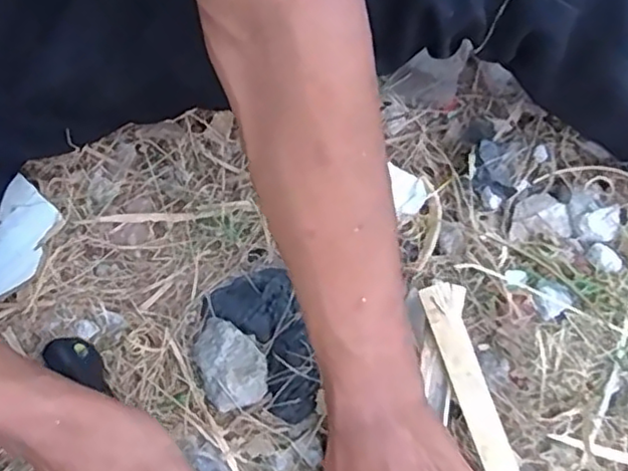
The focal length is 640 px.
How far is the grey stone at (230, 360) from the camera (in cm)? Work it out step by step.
Endpoints: (224, 320), (224, 416)
Physical size ≈ 6.3 cm
Size in pixels = 416 - 320 = 96 px
Depth = focal length × physical size / size in pixels = 640 × 6.3 / 96 = 42.0 cm
